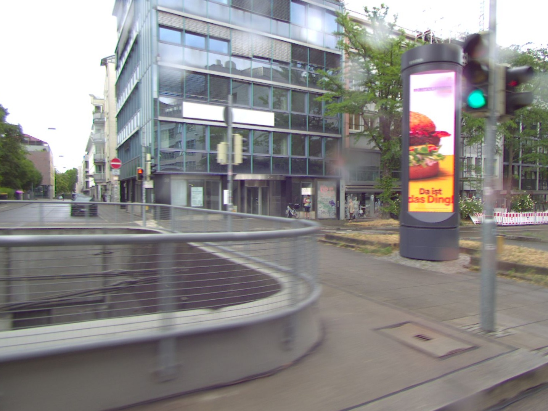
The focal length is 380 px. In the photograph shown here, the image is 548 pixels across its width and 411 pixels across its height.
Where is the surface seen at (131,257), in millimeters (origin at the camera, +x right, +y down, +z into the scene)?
(-3643, 1274, 9692)

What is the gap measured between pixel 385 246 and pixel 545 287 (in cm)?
427

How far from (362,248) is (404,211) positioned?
186cm

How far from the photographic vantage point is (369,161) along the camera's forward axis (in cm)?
3119

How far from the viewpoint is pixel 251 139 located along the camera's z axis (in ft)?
83.2

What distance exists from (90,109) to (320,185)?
40.2 meters

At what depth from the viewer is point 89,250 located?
9568 millimetres

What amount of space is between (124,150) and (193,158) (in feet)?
39.1

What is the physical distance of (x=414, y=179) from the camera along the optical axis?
933 cm

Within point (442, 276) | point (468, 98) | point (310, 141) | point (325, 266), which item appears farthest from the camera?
point (310, 141)

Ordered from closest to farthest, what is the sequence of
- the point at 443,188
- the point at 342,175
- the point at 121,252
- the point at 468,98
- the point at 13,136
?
the point at 468,98, the point at 443,188, the point at 121,252, the point at 342,175, the point at 13,136

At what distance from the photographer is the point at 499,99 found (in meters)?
4.21

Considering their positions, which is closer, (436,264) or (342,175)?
(436,264)

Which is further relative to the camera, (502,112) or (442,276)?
(442,276)

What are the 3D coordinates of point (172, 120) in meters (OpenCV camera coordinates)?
(-6.42, -5.15, 23.73)

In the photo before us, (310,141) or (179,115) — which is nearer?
(179,115)

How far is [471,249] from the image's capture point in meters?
8.51

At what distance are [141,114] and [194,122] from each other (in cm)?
344

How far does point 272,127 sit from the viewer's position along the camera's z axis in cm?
2604

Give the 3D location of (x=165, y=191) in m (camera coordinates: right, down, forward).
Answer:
(-6.57, -0.81, 22.76)

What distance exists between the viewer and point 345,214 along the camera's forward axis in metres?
30.5

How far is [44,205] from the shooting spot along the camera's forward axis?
9233 mm

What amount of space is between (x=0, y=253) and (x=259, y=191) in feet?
60.3
